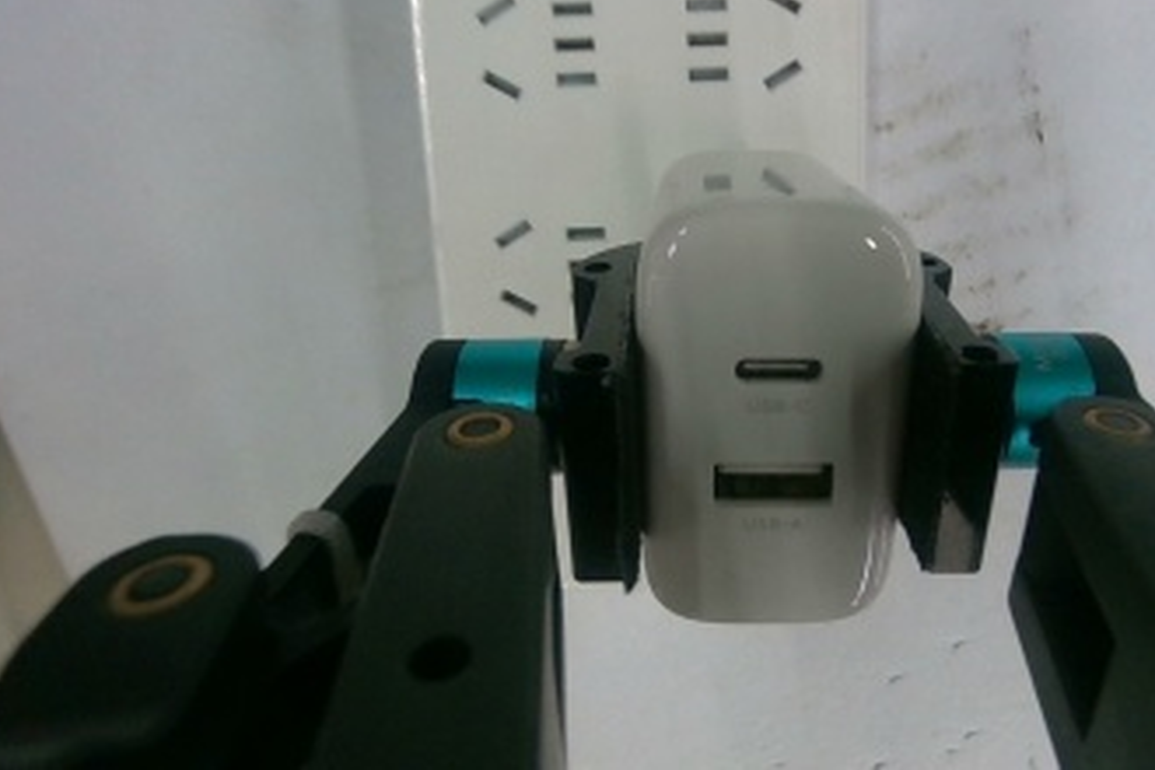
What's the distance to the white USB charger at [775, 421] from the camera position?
90 mm
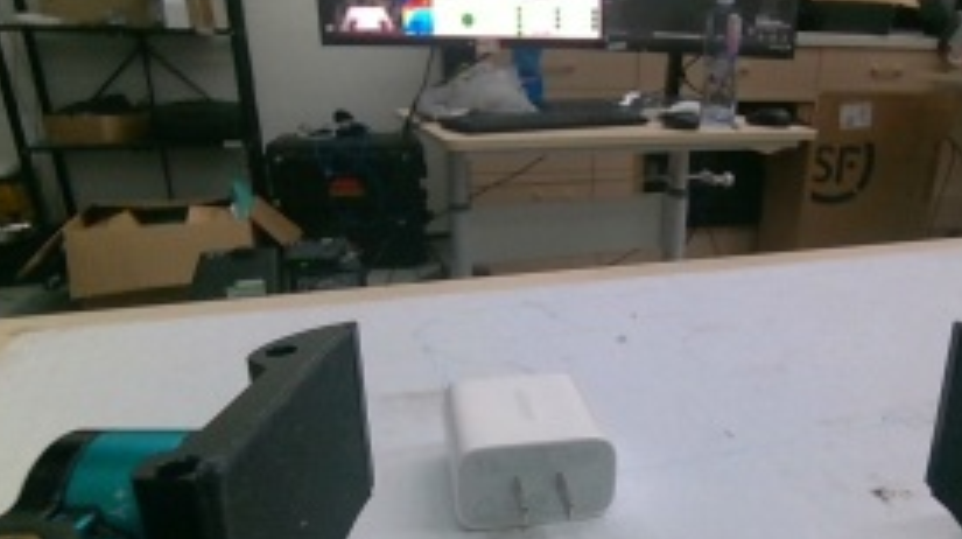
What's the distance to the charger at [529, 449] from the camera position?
214 mm
